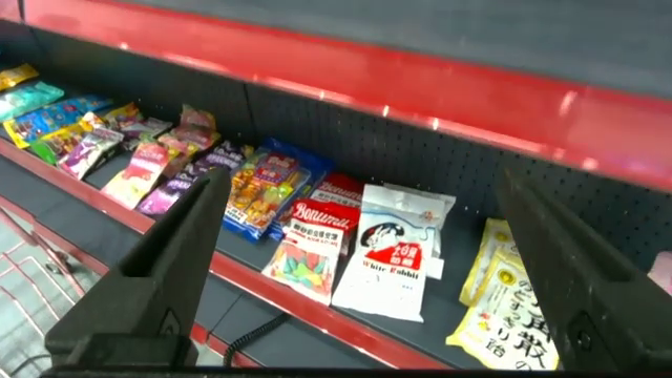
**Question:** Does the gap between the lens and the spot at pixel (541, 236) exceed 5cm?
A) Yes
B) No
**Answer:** A)

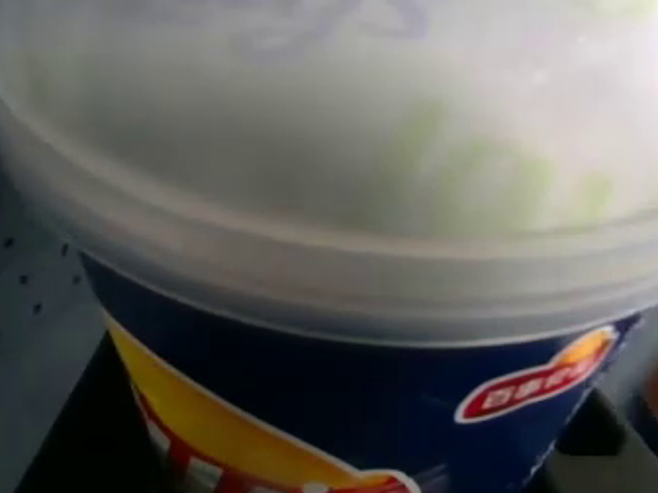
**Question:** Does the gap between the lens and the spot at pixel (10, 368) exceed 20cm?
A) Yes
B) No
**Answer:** A)

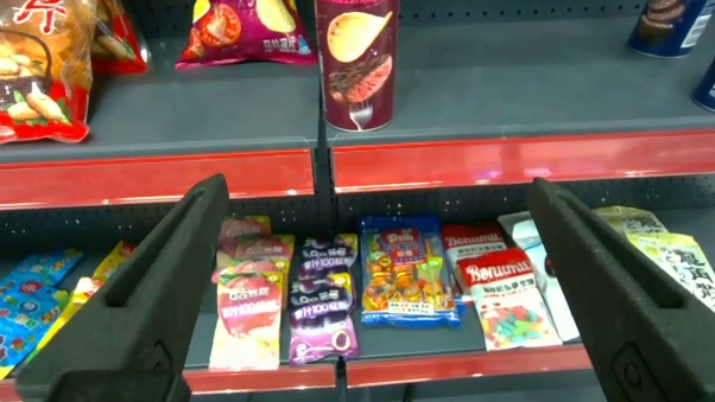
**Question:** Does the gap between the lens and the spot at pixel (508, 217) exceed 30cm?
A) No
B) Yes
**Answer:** B)

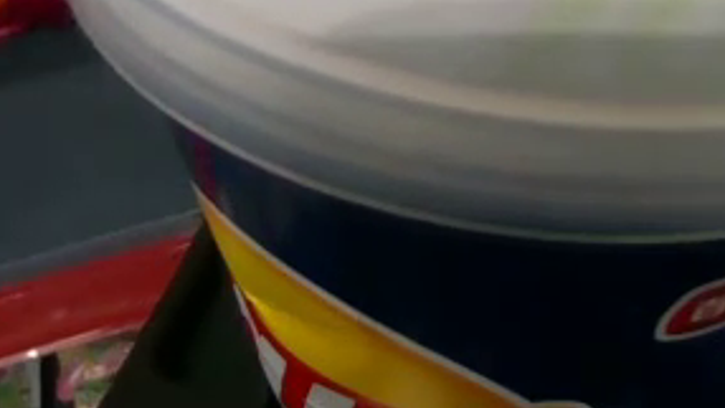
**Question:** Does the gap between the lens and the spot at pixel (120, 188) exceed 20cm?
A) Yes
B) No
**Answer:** A)

